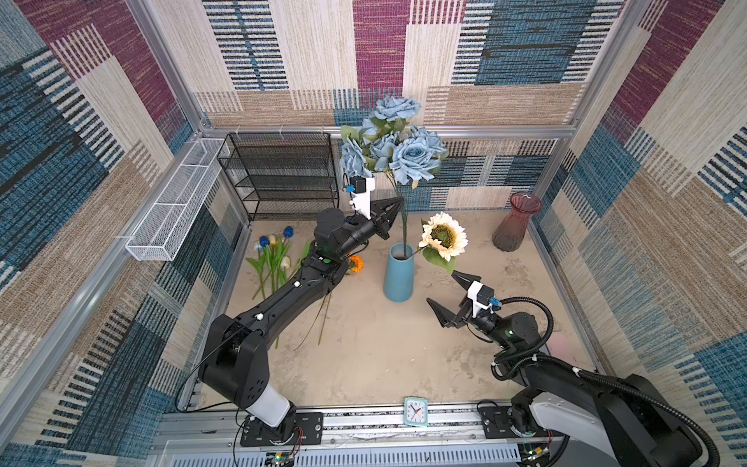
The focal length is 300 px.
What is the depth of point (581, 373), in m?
0.524
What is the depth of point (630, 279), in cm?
78.3
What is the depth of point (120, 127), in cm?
66.2
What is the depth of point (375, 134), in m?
0.627
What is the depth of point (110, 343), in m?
0.623
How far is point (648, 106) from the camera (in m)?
0.723
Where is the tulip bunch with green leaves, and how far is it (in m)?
(272, 258), 1.066 m
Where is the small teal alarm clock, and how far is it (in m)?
(415, 409), 0.757 m
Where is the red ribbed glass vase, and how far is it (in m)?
(509, 236), 1.069 m
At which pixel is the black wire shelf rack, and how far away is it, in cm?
(276, 176), 112.1 cm
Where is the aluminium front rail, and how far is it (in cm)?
(451, 438), 73.7 cm
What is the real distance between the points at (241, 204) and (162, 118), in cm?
43.7
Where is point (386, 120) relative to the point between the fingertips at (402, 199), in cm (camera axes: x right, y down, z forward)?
-4.2, -14.5, -10.4
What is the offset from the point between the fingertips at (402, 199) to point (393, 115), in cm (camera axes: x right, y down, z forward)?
-2.8, -14.8, -12.3
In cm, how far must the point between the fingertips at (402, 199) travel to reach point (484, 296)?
28.7
